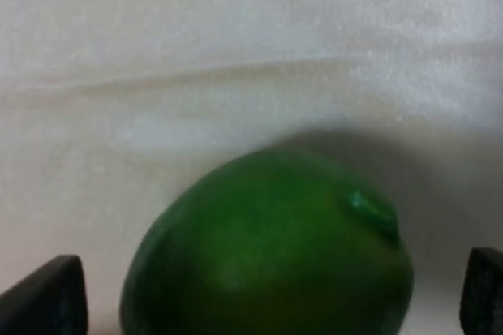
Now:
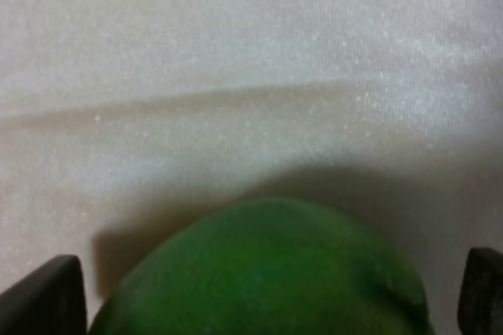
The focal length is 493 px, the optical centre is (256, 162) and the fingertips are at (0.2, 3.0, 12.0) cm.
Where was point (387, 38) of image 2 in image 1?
[374, 22]
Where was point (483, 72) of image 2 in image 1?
[454, 51]
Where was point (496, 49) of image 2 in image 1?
[464, 32]
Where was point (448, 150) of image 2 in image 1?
[425, 116]
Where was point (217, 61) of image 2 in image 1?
[238, 42]
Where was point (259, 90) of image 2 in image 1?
[271, 65]
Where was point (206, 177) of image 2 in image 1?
[228, 138]
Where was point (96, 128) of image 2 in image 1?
[141, 96]
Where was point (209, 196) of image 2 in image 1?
[230, 154]
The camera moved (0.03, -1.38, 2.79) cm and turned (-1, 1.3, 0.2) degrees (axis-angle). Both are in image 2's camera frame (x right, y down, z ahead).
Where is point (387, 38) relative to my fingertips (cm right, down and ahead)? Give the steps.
Match in image 1: (374, 22)
Lens distortion: small
Corrected for the turn = (374, 22) rotated by (1, -1.3, -0.2) degrees = (362, 13)
Parallax in x = 362 − 387 = -25 px
Pixels from centre = 362 − 256 = 106 px
Depth = (focal length × move right − pixels from centre × move ahead) / parallax = (493 × 0.03 − 106 × 2.79) / (-25) = (14.79 − 295.74) / (-25) = -280.95 / (-25) = 11.2 cm
Right of the camera = (x − centre x) × depth / focal length = (387 − 256) × 11.2 / 493 = 3.0 cm
Down from the camera = (y − centre y) × depth / focal length = (38 − 162) × 11.2 / 493 = -2.8 cm
Offset = (right, down, depth) − fingertips = (3.0, -2.8, 11.2) − (0.2, 3.0, 12.0) = (2.8, -5.8, -0.8) cm
Between the fingers? no
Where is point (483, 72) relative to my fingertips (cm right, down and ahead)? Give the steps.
Match in image 1: (454, 51)
Lens distortion: small
Corrected for the turn = (454, 51) rotated by (1, -1.3, -0.2) degrees = (442, 42)
Parallax in x = 442 − 483 = -41 px
Pixels from centre = 442 − 256 = 186 px
Depth = (focal length × move right − pixels from centre × move ahead) / parallax = (493 × 0.03 − 186 × 2.79) / (-41) = (14.79 − 518.94) / (-41) = -504.15 / (-41) = 12.3 cm
Right of the camera = (x − centre x) × depth / focal length = (483 − 256) × 12.3 / 493 = 5.7 cm
Down from the camera = (y − centre y) × depth / focal length = (72 − 162) × 12.3 / 493 = -2.2 cm
Offset = (right, down, depth) − fingertips = (5.7, -2.2, 12.3) − (0.2, 3.0, 12.0) = (5.5, -5.2, 0.3) cm
Between the fingers? no
